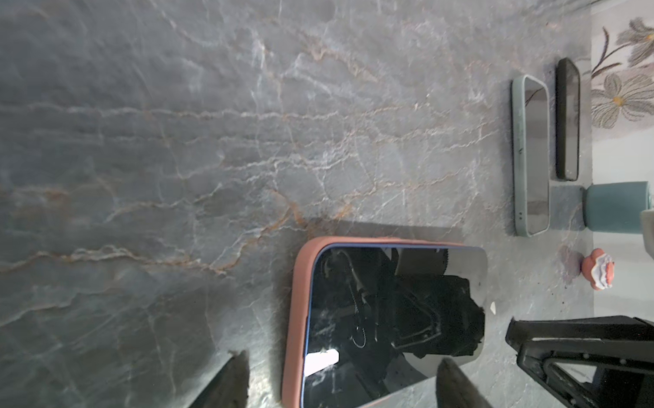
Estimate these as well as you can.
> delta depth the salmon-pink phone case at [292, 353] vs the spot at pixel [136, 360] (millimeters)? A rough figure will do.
23 mm.
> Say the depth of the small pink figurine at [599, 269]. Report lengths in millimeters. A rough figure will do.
411 mm.
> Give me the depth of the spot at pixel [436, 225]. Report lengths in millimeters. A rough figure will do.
195 mm.
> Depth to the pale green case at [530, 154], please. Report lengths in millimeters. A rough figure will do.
277 mm.
